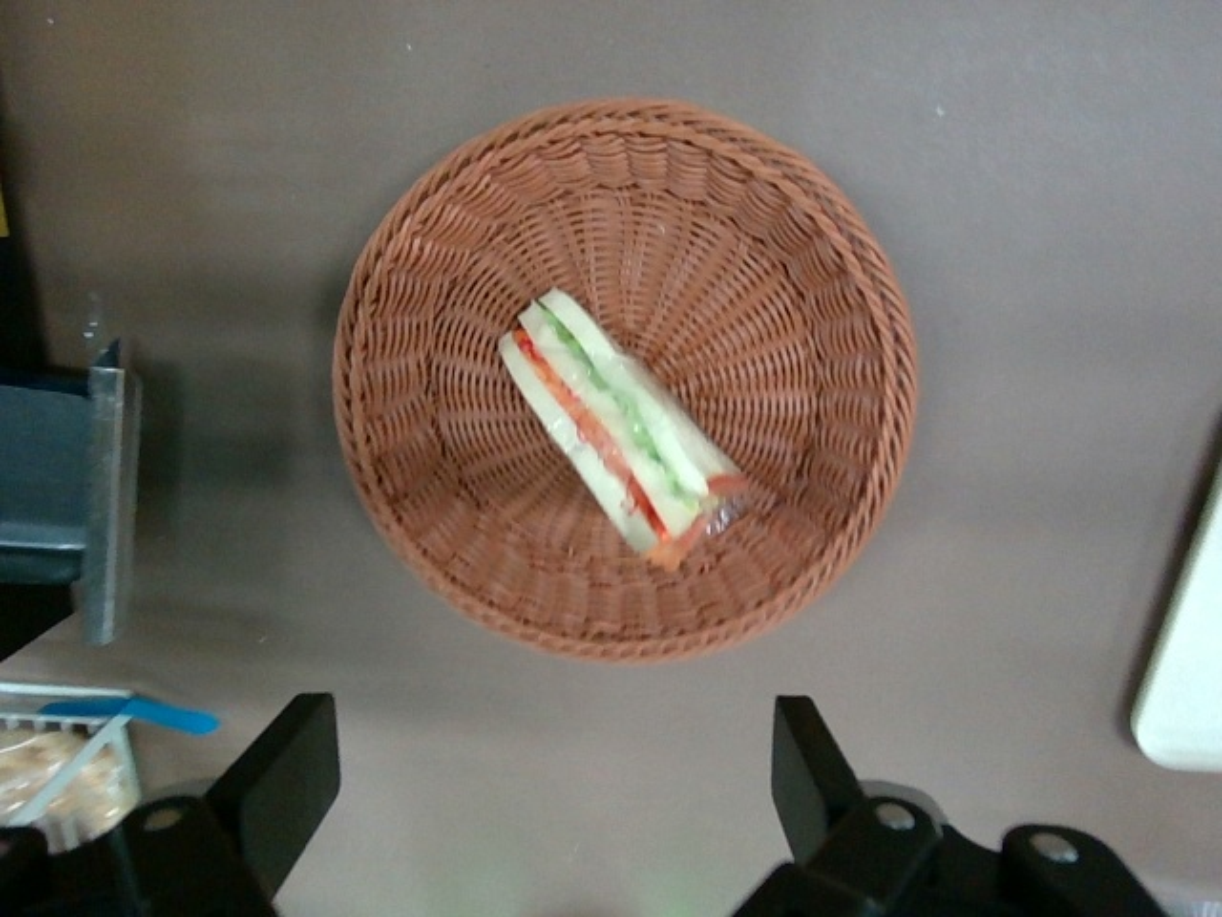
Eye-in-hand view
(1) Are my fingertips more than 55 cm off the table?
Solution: nope
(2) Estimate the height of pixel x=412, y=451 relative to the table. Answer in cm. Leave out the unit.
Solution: 2.6
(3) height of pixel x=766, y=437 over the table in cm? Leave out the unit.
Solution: 1.8
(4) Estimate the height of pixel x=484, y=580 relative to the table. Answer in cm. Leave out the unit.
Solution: 4.2
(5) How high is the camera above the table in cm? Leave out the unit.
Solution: 41.4
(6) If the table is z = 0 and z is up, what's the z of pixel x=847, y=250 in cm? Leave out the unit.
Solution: 6.1
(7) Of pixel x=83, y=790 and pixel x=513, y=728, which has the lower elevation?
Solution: pixel x=513, y=728
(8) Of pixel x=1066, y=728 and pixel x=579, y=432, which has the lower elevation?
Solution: pixel x=1066, y=728
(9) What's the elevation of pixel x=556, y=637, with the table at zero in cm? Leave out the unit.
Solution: 5.6
